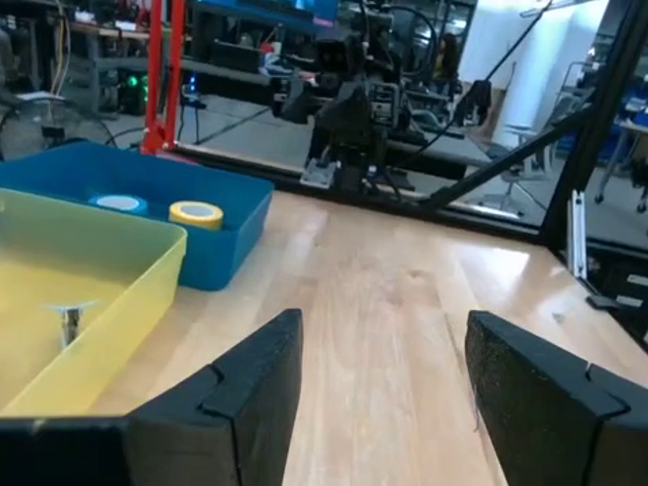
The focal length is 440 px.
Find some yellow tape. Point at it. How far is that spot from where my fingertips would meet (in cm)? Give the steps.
Where the fingertips would meet: pixel (381, 323), depth ≈ 11.0 cm
Yellow tape: pixel (197, 214), depth ≈ 51.1 cm
Forward = object depth - fingertip depth = 51.1 - 11.0 = 40.1 cm
Right of the fingertips ≈ -17.8 cm
Down from the fingertips ≈ -5.7 cm
Distance = √(forward² + right² + down²) = √(40.1² + (-17.8)² + (-5.7)²) = 44.2 cm
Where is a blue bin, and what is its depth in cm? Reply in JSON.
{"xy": [83, 169], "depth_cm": 54.7}
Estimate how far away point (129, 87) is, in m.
4.234
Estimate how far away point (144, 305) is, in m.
0.318
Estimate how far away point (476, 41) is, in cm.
316.3
